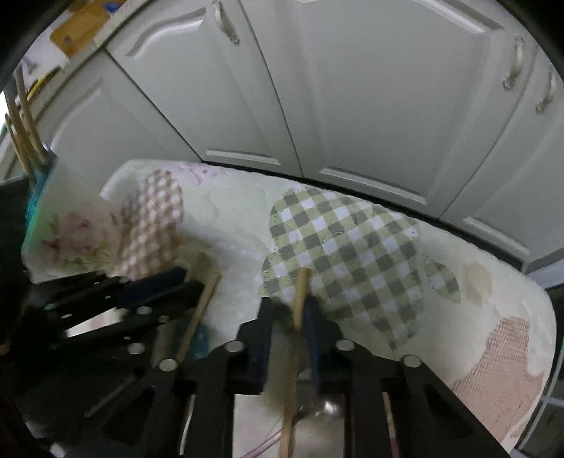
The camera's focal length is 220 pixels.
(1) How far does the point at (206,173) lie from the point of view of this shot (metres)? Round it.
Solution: Approximately 0.17 m.
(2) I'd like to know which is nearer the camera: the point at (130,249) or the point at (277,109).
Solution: The point at (130,249).
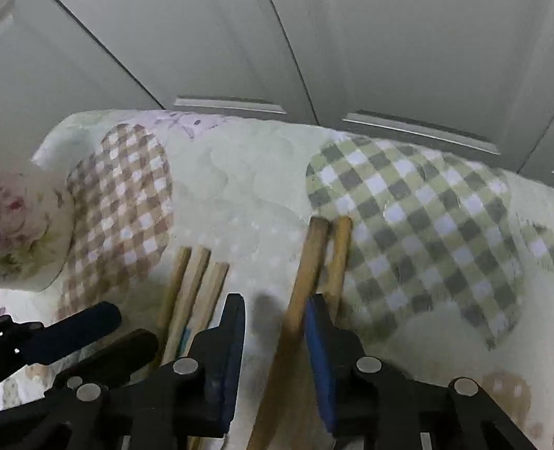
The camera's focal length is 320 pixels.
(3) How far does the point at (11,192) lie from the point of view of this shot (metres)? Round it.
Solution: Approximately 0.14 m.
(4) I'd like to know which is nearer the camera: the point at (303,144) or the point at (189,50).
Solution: The point at (303,144).
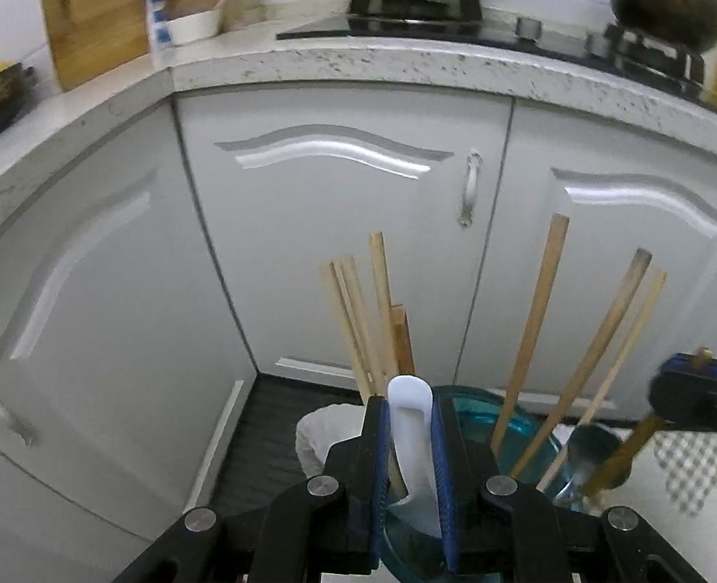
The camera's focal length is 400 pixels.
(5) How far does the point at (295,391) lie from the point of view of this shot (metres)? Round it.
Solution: Approximately 0.93 m.
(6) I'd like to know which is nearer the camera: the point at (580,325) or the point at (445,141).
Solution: The point at (445,141).
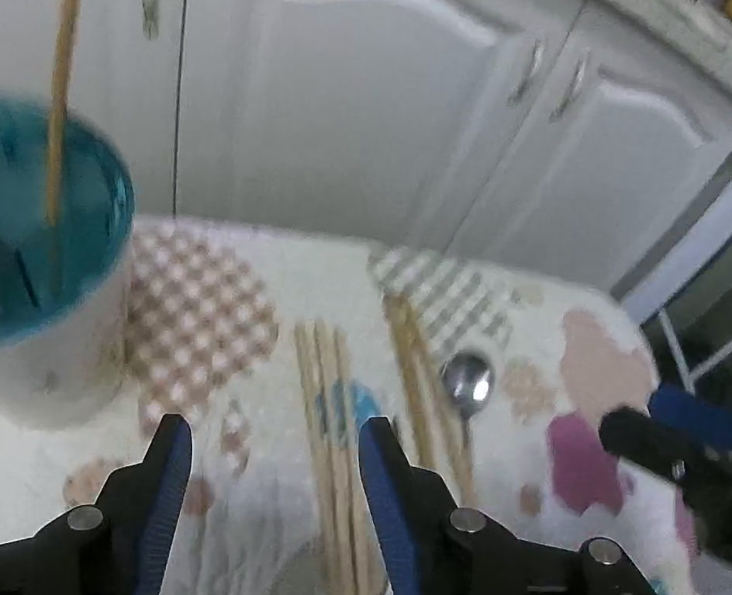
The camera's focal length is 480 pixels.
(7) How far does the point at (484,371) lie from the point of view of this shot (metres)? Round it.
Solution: Approximately 0.30 m.
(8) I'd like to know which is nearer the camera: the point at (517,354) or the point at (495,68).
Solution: The point at (517,354).
